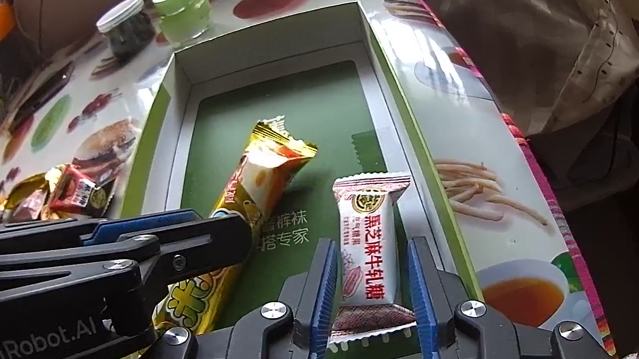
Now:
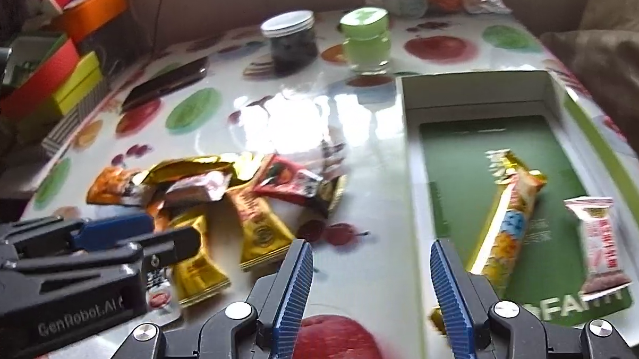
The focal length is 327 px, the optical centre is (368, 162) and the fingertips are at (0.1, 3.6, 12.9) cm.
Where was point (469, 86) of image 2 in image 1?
[255, 43]
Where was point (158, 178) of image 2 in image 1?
[11, 202]
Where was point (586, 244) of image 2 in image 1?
[342, 255]
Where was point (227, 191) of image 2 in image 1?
[41, 209]
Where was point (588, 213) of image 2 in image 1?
[354, 204]
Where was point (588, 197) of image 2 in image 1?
[370, 175]
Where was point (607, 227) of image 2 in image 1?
[378, 228]
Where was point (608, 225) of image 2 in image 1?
[380, 226]
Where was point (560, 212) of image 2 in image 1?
[331, 199]
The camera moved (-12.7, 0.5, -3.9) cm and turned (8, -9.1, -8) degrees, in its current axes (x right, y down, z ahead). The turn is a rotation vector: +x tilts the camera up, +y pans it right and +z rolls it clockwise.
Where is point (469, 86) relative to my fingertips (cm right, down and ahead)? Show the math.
In image 1: (255, 43)
Lens distortion: too large to triangulate
Depth ≈ 28.0 cm
Right of the camera ≈ 9.1 cm
Down from the camera ≈ -6.8 cm
From the fingertips = (right, down, depth) - fingertips = (9.1, -6.8, 28.0) - (0.1, 3.6, 12.9) = (9.0, -10.4, 15.1) cm
Between the fingers? no
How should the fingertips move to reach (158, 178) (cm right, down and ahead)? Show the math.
In image 1: (11, 202)
Lens distortion: too large to triangulate
Depth ≈ 25.8 cm
Right of the camera ≈ -19.5 cm
Down from the camera ≈ 1.5 cm
From the fingertips = (right, down, depth) - fingertips = (-19.5, 1.5, 25.8) - (0.1, 3.6, 12.9) = (-19.6, -2.1, 12.9) cm
Between the fingers? no
